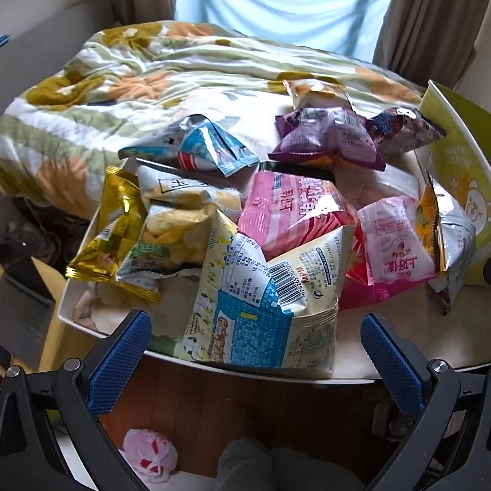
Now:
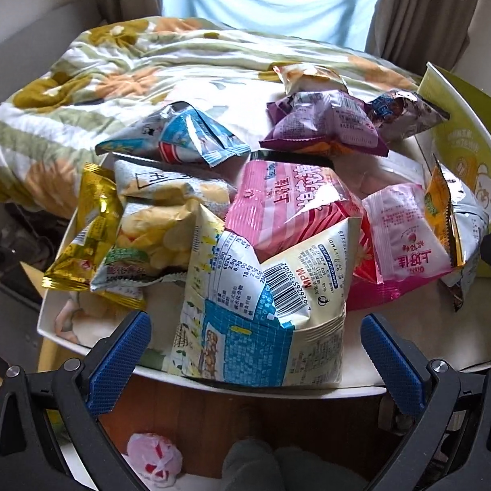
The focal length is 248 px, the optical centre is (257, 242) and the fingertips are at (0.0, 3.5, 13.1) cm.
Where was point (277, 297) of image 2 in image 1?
[280, 290]
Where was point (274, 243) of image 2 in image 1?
[278, 245]
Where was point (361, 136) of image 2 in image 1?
[361, 152]
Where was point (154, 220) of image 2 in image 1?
[176, 221]
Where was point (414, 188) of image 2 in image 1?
[406, 201]
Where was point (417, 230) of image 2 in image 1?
[405, 239]
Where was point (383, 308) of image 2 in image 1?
[374, 308]
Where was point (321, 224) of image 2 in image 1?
[319, 230]
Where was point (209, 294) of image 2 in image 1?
[222, 286]
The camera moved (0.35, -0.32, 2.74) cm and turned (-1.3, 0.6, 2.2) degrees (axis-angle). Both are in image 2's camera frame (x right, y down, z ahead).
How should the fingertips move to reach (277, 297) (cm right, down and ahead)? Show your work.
Same point in image 1: (280, 290)
Lens distortion: small
Without the rotation = (280, 290) rotated by (1.3, -0.6, -2.2) degrees = (279, 283)
Parallax in y = 283 - 297 = -14 px
Pixels from centre = 283 - 242 = 41 px
Depth = (focal length × move down - pixels from centre × move ahead) / parallax = (248 × (-0.32) - 41 × 2.74) / (-14) = (-79.36 - 112.34) / (-14) = -191.7 / (-14) = 13.7 cm
Right of the camera = (x - centre x) × depth / focal length = (277 - 257) × 13.7 / 248 = 1.1 cm
Down from the camera = (y - centre y) × depth / focal length = (297 - 242) × 13.7 / 248 = 3.0 cm
From the fingertips = (right, down, depth) - fingertips = (1.1, 3.0, 13.7) - (0.0, 3.5, 13.1) = (1.1, -0.5, 0.6) cm
Between the fingers? maybe
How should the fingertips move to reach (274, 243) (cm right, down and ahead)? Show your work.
Same point in image 1: (278, 245)
Lens distortion: small
Without the rotation = (278, 245) rotated by (1.3, -0.6, -2.2) degrees = (275, 239)
Parallax in y = 239 - 243 = -4 px, too small to triangulate
Estimated depth ≈ 15.6 cm
Right of the camera = (x - centre x) × depth / focal length = (274 - 257) × 15.6 / 248 = 1.1 cm
Down from the camera = (y - centre y) × depth / focal length = (243 - 242) × 15.6 / 248 = 0.1 cm
From the fingertips = (right, down, depth) - fingertips = (1.1, 0.1, 15.6) - (0.0, 3.5, 13.1) = (1.1, -3.4, 2.5) cm
Between the fingers? no
